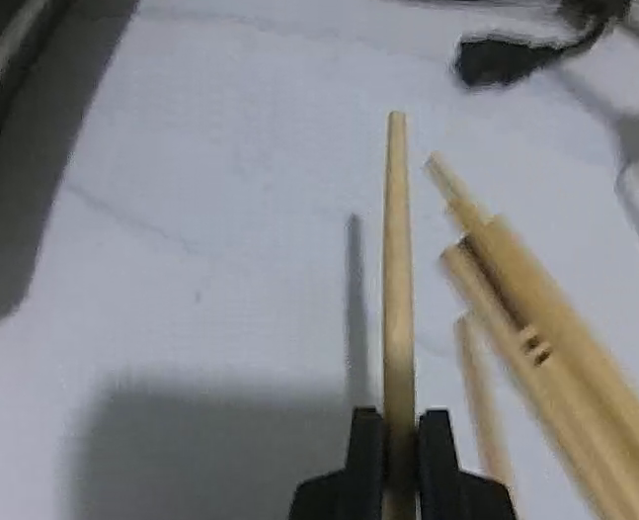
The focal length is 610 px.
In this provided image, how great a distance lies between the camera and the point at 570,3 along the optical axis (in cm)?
31.3

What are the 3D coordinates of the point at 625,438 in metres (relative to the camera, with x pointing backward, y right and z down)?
(-0.177, 0.101, 0.060)

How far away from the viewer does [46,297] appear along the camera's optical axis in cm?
19.0

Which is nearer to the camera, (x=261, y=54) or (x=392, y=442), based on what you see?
(x=392, y=442)

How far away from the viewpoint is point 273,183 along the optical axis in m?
0.23

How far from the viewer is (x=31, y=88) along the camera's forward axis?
24.7cm

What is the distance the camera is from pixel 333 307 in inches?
7.85

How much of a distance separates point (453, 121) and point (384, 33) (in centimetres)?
7.0

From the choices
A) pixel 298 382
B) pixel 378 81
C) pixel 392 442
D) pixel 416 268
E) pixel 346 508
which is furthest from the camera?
pixel 378 81

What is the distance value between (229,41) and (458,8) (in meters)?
0.14

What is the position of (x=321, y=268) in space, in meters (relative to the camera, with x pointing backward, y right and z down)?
(-0.208, 0.001, 0.003)

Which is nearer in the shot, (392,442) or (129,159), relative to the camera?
(392,442)

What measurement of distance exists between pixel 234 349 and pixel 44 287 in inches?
2.75

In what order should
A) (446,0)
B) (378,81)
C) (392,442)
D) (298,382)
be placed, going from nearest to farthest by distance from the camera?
(392,442)
(298,382)
(378,81)
(446,0)

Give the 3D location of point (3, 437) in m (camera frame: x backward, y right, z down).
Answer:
(-0.161, -0.097, 0.052)

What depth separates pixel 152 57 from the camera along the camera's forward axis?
0.873 feet

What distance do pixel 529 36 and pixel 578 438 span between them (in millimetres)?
237

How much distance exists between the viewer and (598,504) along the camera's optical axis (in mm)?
165

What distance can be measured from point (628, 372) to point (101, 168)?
212 millimetres

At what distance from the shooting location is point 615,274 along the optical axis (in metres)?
0.22

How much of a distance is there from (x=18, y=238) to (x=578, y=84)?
0.916ft

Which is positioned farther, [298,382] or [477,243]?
[477,243]

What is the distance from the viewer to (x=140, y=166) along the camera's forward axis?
226 millimetres
